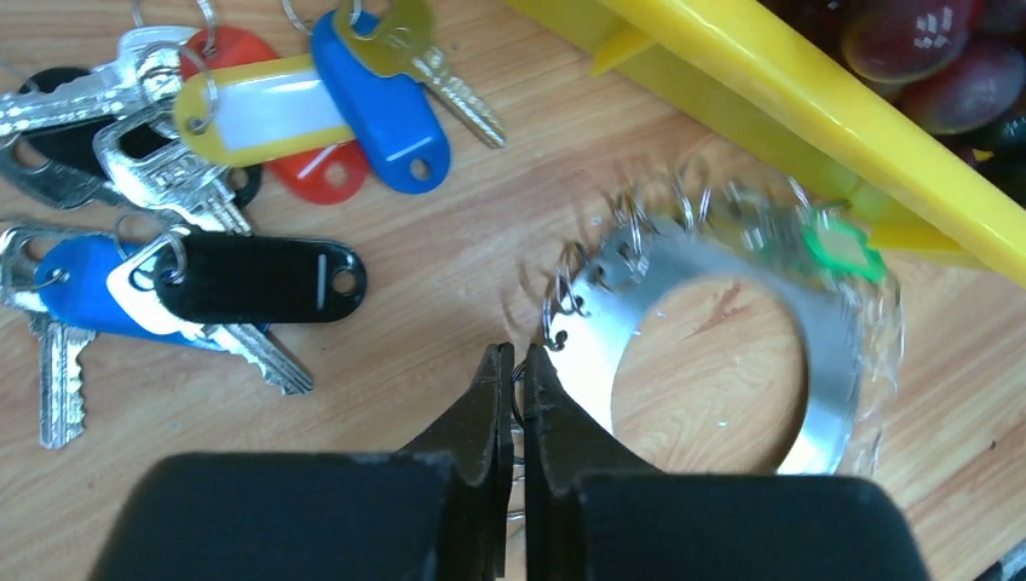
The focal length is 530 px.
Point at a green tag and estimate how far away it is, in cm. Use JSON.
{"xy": [835, 241], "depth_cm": 19.1}
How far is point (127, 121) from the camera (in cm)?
11.6
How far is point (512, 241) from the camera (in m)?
0.16
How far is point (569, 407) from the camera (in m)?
0.10
